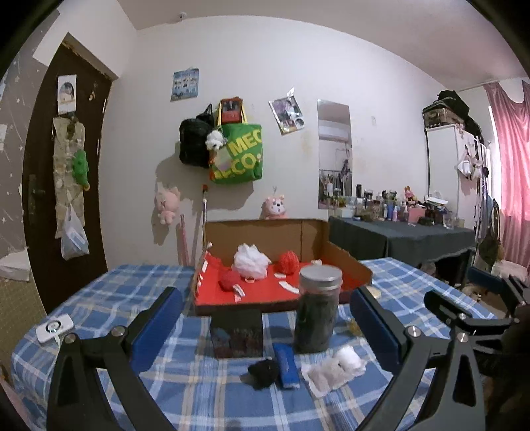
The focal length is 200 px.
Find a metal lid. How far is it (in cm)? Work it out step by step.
Location: (321, 275)
Edge pixels: (299, 277), (341, 277)
Apparent size = 341 - 299 = 42 px
Real size ≈ 5.3 cm
Distance from the camera = focal length * real size / apparent size = 200 * 5.3 / 42 = 25.2 cm
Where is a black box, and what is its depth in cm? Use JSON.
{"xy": [237, 333], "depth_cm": 23.3}
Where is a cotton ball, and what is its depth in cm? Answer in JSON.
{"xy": [335, 368], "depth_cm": 21.2}
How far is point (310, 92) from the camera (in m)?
1.304
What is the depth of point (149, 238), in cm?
135.9
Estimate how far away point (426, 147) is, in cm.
152.9
